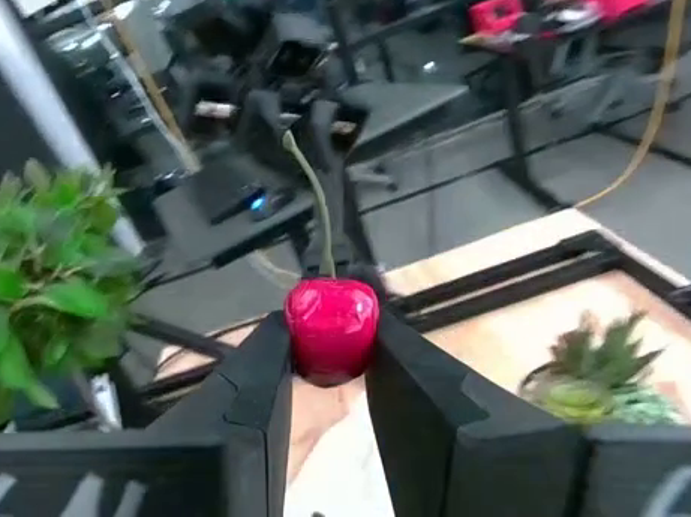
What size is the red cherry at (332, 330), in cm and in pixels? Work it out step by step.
True size ≈ 2.1 cm
Edges: (332, 279), (332, 384)
Apparent size = 384 − 279 = 105 px
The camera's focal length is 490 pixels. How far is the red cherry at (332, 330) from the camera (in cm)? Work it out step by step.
Depth = focal length × true size / apparent size = 490 × 2.1 / 105 = 9.8 cm
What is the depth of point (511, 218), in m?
2.49
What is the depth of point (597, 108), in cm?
309.5
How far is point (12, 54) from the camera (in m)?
3.21
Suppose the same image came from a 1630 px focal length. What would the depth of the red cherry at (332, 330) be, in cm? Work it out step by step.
Depth = focal length × true size / apparent size = 1630 × 2.1 / 105 = 32.6 cm
